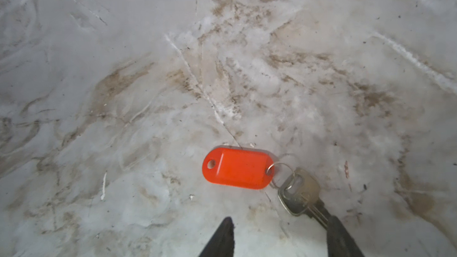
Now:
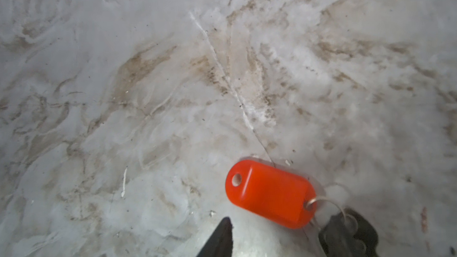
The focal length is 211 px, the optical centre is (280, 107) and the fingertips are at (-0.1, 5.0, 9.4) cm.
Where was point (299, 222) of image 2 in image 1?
[262, 185]
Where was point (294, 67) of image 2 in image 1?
[253, 73]
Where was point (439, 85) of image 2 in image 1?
[348, 79]
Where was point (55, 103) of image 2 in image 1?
[23, 123]
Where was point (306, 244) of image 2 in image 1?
[269, 204]
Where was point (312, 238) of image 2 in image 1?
[273, 197]
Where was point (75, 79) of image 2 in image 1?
[47, 97]
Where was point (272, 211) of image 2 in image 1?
[241, 181]
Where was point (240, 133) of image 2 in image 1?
[213, 127]
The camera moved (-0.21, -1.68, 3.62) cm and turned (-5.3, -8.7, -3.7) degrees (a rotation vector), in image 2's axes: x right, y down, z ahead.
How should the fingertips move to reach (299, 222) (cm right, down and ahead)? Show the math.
Match in image 1: (262, 185)
Lens distortion: small
Without the rotation = (262, 185) rotated by (5.3, 8.7, 3.7) degrees = (290, 163)
Parallax in y = 163 - 222 = -59 px
Pixels from centre = 163 - 107 = 56 px
Depth = (focal length * move down - pixels from centre * move ahead) / parallax = (211 * (-1.68) - 56 * 3.62) / (-59) = (-354.48 - 202.72) / (-59) = -557.2 / (-59) = 9.4 cm
Right of the camera ~ 0.8 cm
Down from the camera ~ 4.9 cm
Offset = (right, down, depth) - fingertips = (0.8, 4.9, 9.4) - (-0.1, 5.0, 9.4) = (0.9, -0.1, 0.0) cm
Between the fingers? yes
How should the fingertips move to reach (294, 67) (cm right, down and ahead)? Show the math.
Match in image 1: (253, 73)
Lens distortion: small, but non-square pixels can throw off triangulation
Depth by eye ~ 11.3 cm
Right of the camera ~ 0.8 cm
Down from the camera ~ -2.0 cm
Offset = (right, down, depth) - fingertips = (0.8, -2.0, 11.3) - (-0.1, 5.0, 9.4) = (0.9, -7.0, 1.9) cm
Between the fingers? no
